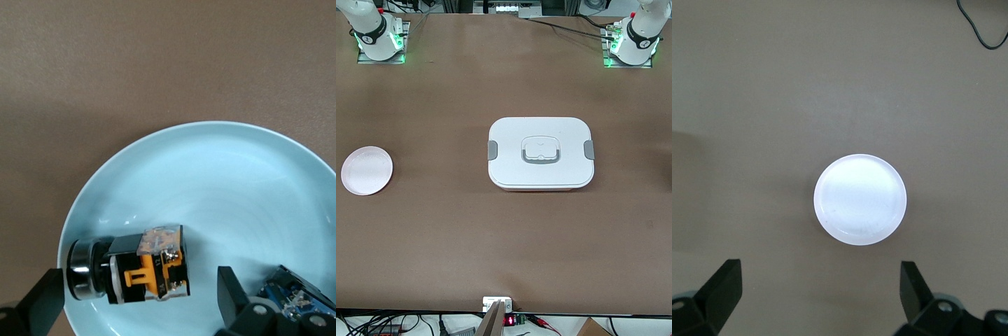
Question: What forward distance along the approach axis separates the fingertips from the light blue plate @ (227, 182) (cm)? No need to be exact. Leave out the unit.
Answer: 1

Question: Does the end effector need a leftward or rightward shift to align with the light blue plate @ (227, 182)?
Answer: right

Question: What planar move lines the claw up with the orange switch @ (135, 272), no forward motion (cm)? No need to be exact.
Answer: 0 to the left; 1 up

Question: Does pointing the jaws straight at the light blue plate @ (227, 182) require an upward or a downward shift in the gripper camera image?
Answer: up

